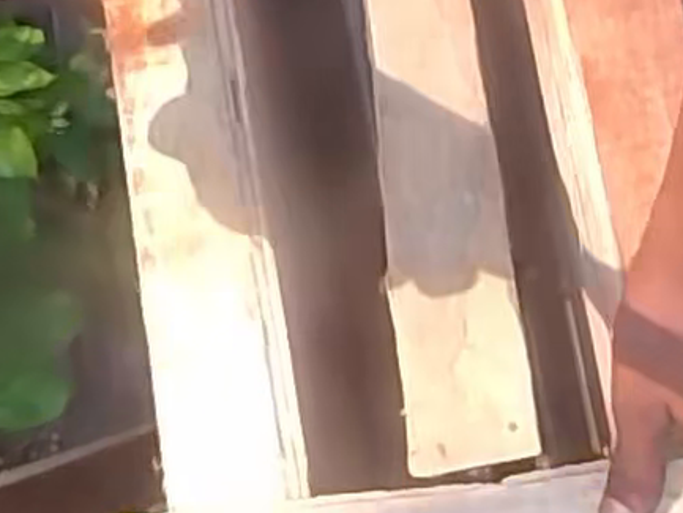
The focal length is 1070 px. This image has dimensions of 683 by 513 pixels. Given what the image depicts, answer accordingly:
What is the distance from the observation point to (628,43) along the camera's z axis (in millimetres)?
500

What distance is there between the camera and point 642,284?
1.390ft

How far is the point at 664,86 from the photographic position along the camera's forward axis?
19.51 inches

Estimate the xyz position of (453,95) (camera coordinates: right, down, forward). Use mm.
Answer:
(58, -82, 533)

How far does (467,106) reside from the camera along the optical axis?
532 mm

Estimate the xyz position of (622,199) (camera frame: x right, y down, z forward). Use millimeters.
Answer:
(134, -27, 495)

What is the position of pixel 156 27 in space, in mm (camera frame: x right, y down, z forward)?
(-89, -113, 524)

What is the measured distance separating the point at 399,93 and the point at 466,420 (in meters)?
0.16

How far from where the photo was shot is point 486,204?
529 millimetres

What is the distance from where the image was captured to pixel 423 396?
0.53 meters

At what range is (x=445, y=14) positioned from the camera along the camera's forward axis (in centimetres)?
53.7

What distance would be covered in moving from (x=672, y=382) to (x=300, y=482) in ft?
0.58

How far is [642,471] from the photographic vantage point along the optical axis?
0.45 metres

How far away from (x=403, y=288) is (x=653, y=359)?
0.455 ft

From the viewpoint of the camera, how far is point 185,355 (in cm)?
51.3
